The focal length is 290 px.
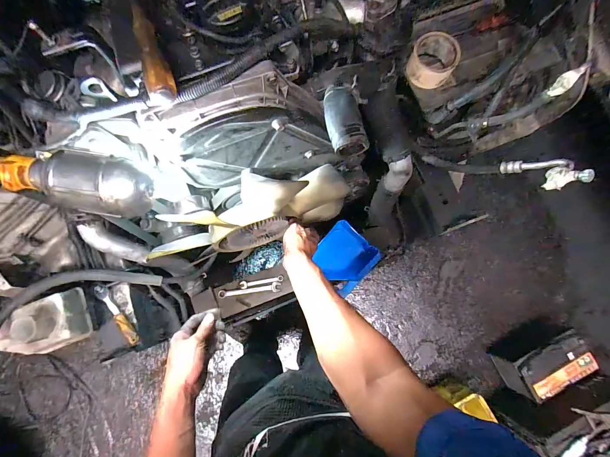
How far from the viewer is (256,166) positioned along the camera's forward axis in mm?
510

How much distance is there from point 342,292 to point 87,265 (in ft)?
2.229

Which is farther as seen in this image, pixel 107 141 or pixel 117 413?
pixel 117 413

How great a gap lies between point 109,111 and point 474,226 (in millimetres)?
1558

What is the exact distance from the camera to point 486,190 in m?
1.452

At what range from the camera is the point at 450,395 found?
48.52 inches

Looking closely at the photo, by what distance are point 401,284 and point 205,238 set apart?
1.047m

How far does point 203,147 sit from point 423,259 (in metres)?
1.253

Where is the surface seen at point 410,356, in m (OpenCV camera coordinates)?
(0.482, 0.580, 1.326)

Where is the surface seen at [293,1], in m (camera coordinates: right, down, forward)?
(-0.018, -0.351, 0.451)

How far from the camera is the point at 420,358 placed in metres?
1.324

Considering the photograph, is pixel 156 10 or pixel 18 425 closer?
pixel 156 10

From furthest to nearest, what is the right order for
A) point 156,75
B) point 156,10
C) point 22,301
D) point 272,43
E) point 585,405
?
point 585,405 → point 22,301 → point 156,10 → point 272,43 → point 156,75

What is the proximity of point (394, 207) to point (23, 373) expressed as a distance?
167.9cm

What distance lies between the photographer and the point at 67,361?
1225 millimetres

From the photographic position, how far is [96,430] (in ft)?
3.912

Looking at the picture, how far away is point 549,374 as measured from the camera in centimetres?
115.7

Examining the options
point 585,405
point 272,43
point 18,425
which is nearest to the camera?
point 272,43

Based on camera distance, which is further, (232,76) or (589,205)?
(589,205)

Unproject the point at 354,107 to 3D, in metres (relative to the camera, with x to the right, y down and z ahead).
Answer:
(0.063, -0.156, 0.376)

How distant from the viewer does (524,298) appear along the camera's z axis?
1.261 m

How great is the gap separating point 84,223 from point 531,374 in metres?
1.588

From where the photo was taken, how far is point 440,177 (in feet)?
2.739
